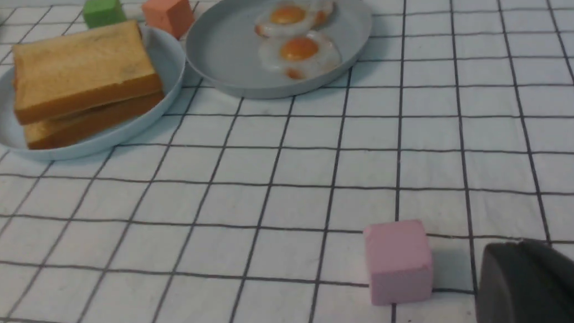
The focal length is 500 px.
Report the depth value at the spot at (230, 206). [inches] 14.8 in.
Tell me if the spot at (14, 312) is beyond 8 in from the camera. Return a boolean. True
Tell me the distance from the camera to the spot at (77, 287). [inches] 13.7 in.
Is it more than 9 in from the camera to the spot at (564, 59)? Return a boolean. True
Find the real distance, not the image one, between the spot at (14, 312) and the spot at (104, 124). [inches] 6.9 in.
dist the spot at (564, 59) to the spot at (77, 287) in inches? 16.9 in.
What depth does the camera see the spot at (104, 124) at in inches? 18.0 in.
The spot at (132, 50): less than 10 in from camera? Return a boolean. False
